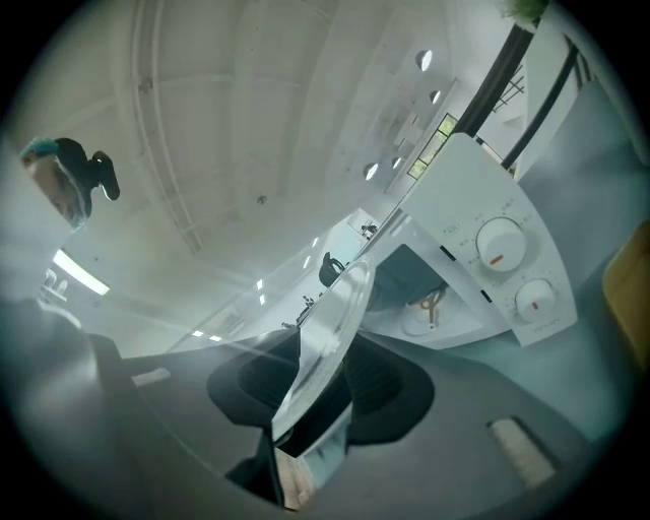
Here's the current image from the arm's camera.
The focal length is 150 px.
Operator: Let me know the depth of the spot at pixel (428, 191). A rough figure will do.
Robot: That's 10 centimeters.
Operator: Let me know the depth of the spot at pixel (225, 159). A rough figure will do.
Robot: That's 192 centimeters.
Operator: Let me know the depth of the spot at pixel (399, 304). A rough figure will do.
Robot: That's 45 centimeters.
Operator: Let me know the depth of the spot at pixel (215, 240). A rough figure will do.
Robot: That's 241 centimeters.
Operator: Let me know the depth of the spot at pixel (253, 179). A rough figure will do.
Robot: That's 242 centimeters.
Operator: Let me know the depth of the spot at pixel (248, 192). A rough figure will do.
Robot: That's 248 centimeters.
